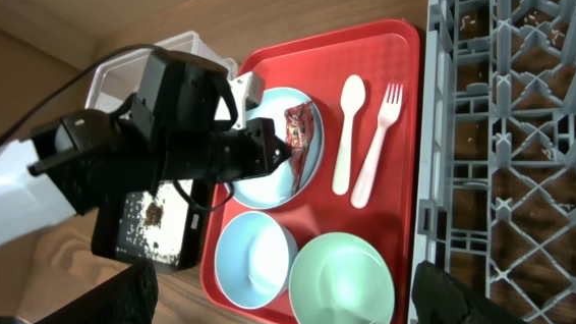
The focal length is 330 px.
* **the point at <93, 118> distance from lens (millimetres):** 278
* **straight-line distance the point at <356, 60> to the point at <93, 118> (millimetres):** 335
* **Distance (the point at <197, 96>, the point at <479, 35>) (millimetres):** 327
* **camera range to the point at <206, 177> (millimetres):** 349
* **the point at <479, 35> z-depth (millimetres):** 378
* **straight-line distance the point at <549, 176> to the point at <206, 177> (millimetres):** 334
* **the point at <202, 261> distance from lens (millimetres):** 499
